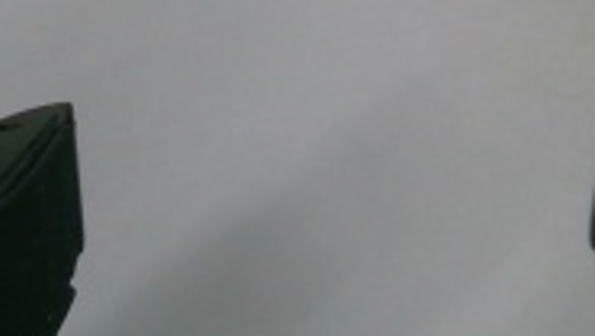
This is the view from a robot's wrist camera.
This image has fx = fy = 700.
From this vantage point, how far off is the spot at (299, 267) (metres)?

Approximately 0.149 meters

Along the viewing direction, how far away is the spot at (529, 187) (metres)?

Approximately 0.163 meters

Is the spot at (30, 171) more remote from the camera than the spot at (126, 238)?

No

Tell me the distance from the viewpoint to the spot at (244, 225). Give it in metres.

Approximately 0.152 meters

How far off is the spot at (519, 264) from whoever took this picture (metres)?

Approximately 0.155 meters

For this image, determine the depth of the spot at (487, 244). Give it in metres.

Approximately 0.156 meters

